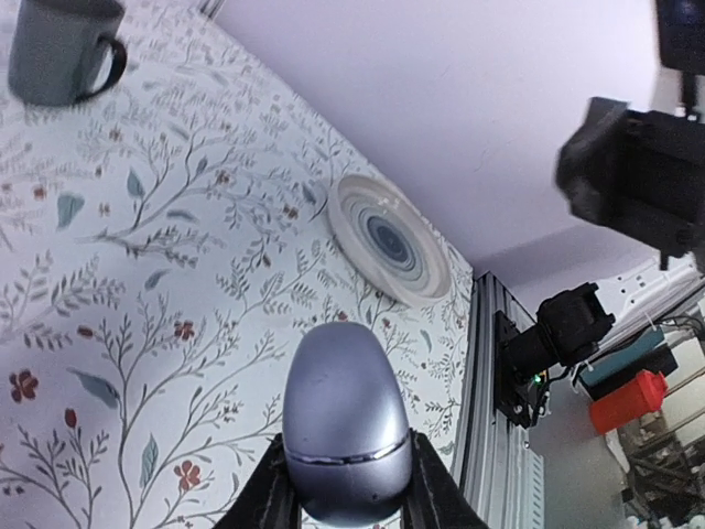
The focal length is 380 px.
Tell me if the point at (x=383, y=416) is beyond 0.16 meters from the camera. no
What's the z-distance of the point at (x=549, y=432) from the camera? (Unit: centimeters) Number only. 44.6
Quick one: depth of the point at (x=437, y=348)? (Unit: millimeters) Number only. 389
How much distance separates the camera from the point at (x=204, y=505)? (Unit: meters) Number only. 0.155
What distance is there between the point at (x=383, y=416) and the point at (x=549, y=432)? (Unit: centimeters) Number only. 51.4
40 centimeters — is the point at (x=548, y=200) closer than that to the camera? no
